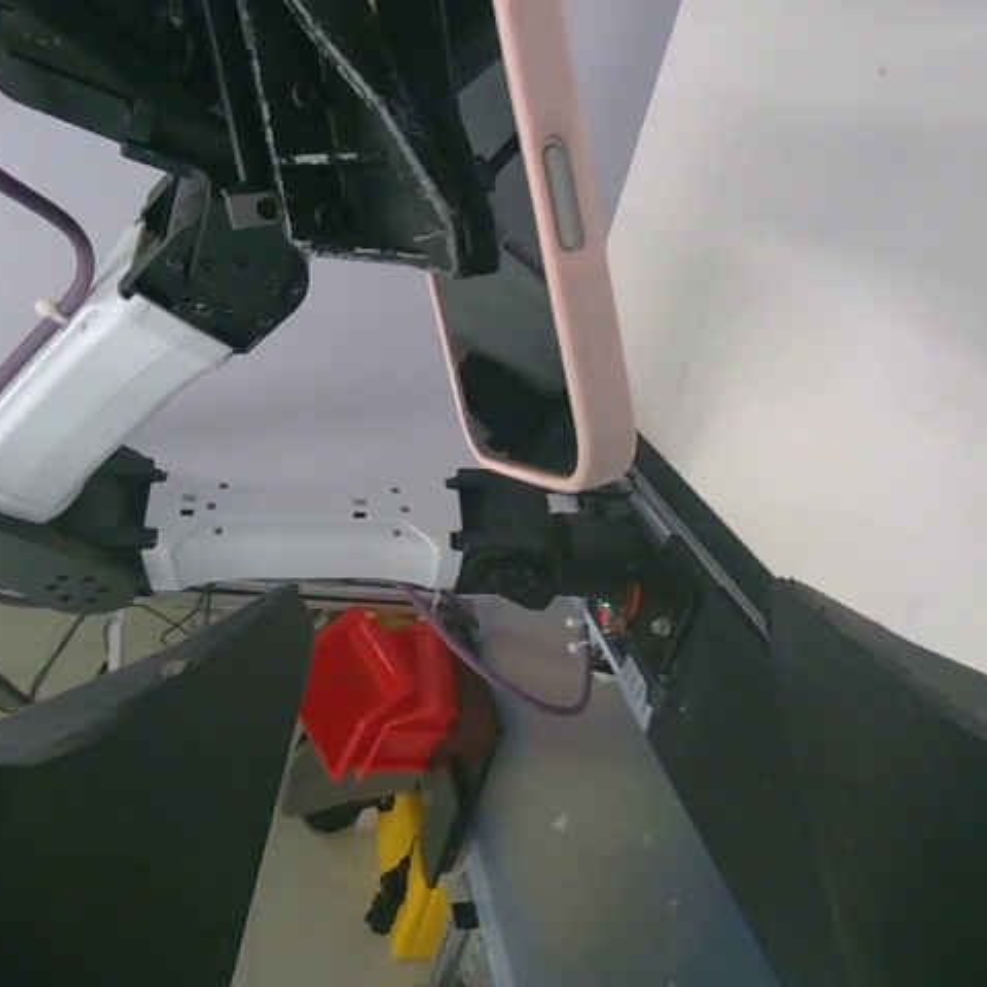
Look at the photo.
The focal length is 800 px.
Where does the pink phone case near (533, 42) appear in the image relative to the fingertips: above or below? above
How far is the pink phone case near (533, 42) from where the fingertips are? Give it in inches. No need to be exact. 4 inches
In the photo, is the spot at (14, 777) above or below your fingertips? below
